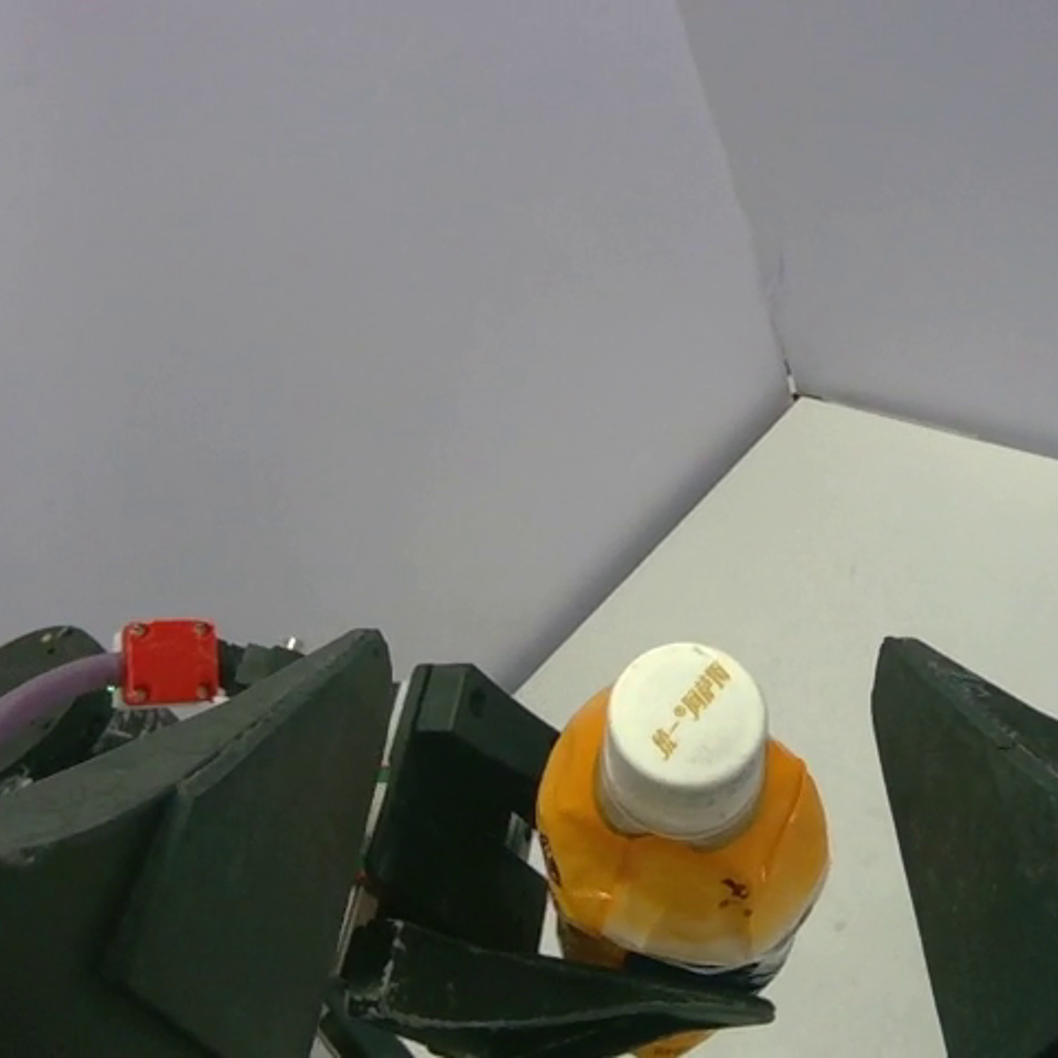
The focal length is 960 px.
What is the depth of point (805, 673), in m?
0.78
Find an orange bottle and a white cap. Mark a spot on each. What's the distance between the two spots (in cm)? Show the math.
Orange bottle: pixel (684, 838), depth ≈ 18.6 cm
White cap: pixel (684, 743), depth ≈ 17.2 cm
Offset in the image plane ≈ 2.2 cm
Depth offset = 18.6 − 17.2 = 1.4 cm
Total distance = √(offset in the image plane² + depth offset²) = √(2.2² + 1.4²) = 2.6 cm
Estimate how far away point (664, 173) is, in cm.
82.8
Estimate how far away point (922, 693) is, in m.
0.12
